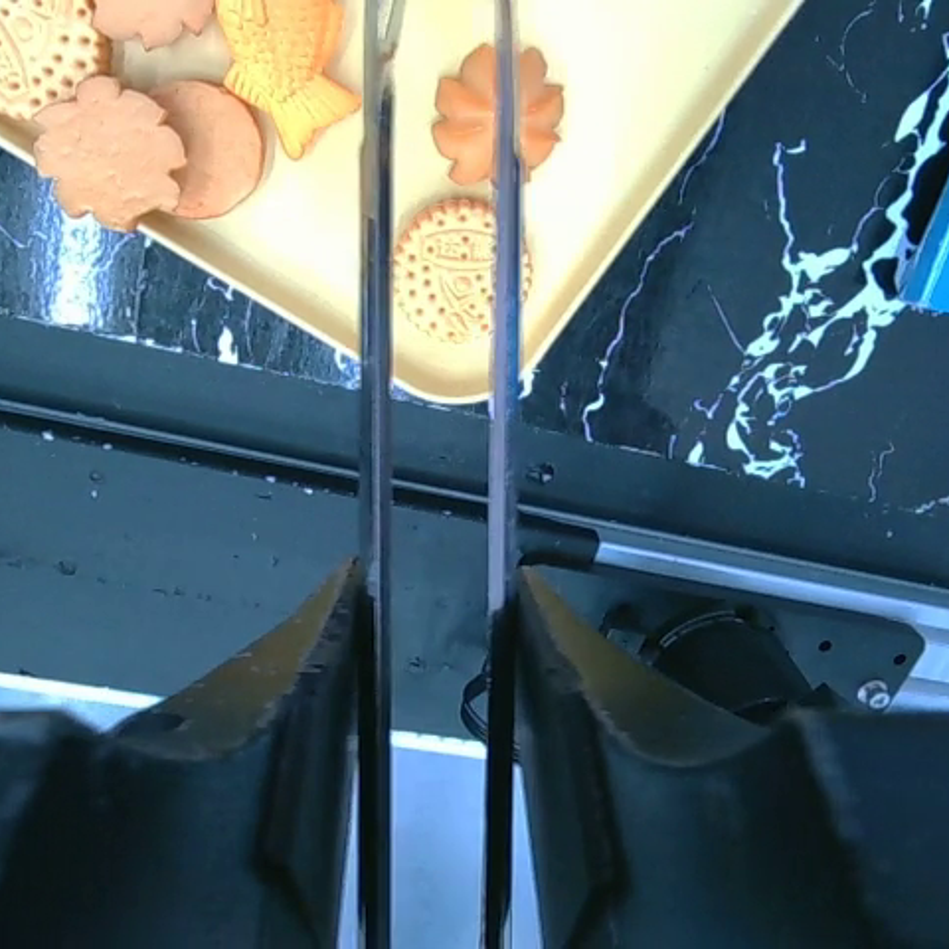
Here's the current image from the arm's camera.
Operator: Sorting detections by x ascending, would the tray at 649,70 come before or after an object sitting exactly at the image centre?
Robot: after
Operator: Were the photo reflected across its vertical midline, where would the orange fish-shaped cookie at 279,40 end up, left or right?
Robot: right
